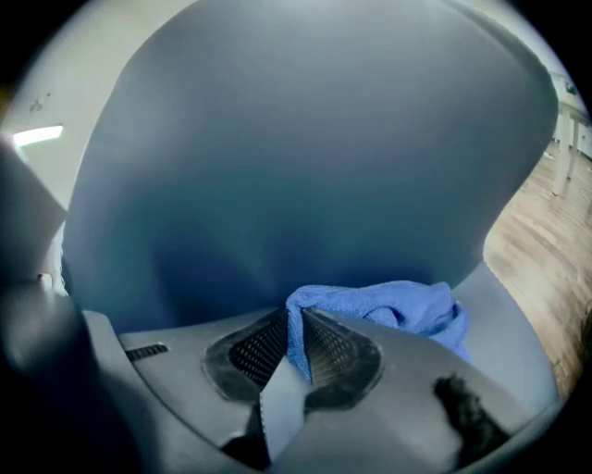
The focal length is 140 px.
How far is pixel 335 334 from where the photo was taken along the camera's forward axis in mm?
73

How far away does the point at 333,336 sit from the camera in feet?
0.24
